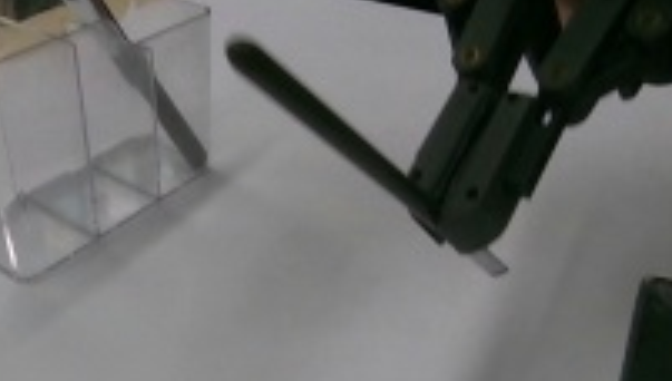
(1) what is distance of the container at (68, 111) to the camera
Solution: 11 inches
(2) What's the distance from my viewpoint to point (178, 355)?
Solution: 11 inches
(3) Give an estimate of the distance between point (1, 81) and point (172, 192).
Solution: 5 inches
(4) What's the spatial distance between the container at (68, 111) and point (600, 235)?
Solution: 10 inches
(5) Where along the depth axis is point (556, 265), counting from the camera?
Solution: 13 inches
(6) Quick one: depth of point (600, 235)?
Solution: 14 inches
(7) what depth is point (1, 81) at
Solution: 10 inches
